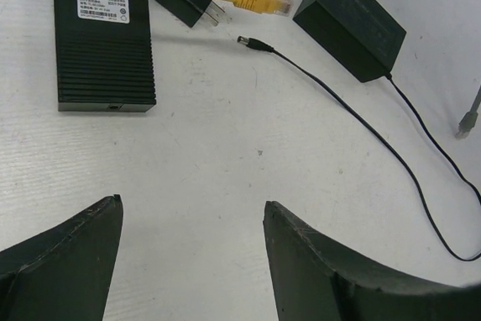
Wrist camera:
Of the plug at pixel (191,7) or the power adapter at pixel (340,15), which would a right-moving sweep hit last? the power adapter
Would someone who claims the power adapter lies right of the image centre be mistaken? no
